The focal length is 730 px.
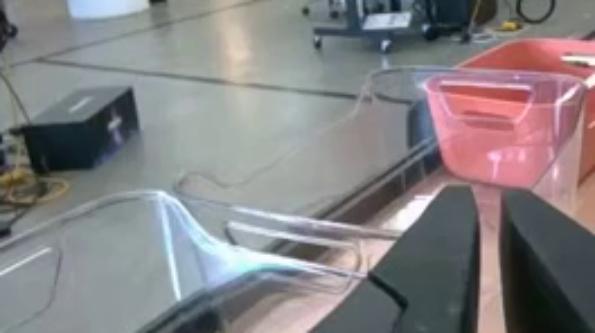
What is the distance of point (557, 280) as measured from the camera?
2.92 inches

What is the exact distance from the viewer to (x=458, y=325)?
67 mm

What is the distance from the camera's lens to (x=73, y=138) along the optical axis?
8.465 ft

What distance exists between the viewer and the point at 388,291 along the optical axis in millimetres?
73

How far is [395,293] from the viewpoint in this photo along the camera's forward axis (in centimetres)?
7.3

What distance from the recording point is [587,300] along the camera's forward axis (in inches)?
2.70

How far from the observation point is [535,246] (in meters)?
0.08
